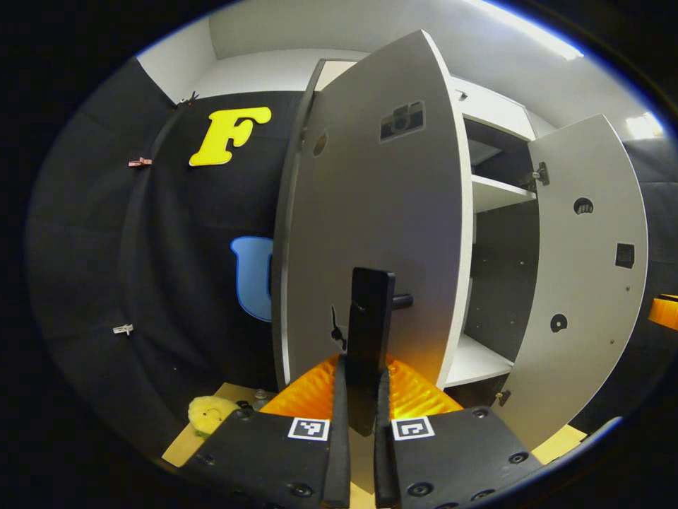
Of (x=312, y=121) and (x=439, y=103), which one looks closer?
(x=439, y=103)

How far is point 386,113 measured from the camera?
158 millimetres

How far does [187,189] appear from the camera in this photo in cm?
65.3

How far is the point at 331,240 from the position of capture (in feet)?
0.72

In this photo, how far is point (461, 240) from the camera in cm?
10.6

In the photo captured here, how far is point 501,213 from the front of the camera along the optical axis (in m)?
0.49

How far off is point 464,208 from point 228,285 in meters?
0.74

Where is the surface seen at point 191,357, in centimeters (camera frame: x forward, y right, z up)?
(66.8, -60.0, -45.4)

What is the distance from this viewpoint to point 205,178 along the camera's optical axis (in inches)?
26.12

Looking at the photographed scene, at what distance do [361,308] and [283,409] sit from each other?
0.07 m

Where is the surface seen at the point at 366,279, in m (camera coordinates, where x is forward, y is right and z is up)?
(0.109, 0.014, -0.014)

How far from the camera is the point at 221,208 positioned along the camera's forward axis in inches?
26.65

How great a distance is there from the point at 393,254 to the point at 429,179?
0.199ft

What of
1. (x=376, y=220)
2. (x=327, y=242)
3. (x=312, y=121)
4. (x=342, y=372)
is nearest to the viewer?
(x=342, y=372)

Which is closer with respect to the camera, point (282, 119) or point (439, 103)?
point (439, 103)

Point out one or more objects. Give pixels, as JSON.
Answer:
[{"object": "yellow toy", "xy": [210, 413]}]

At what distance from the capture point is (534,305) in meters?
0.32

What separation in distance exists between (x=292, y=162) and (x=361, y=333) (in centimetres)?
29.6
